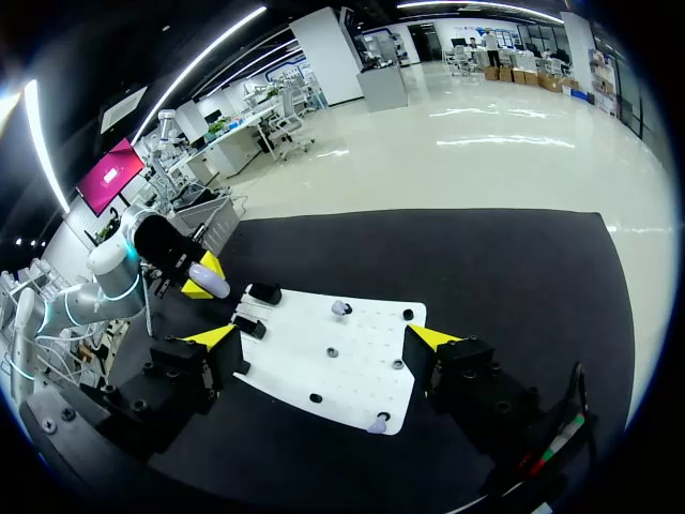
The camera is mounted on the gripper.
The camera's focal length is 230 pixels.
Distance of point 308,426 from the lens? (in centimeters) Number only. 20.2
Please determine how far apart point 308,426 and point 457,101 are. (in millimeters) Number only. 4164
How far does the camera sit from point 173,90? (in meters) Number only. 3.316
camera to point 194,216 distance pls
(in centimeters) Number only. 66.0
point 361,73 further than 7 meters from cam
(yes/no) no
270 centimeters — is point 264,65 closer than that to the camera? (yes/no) no
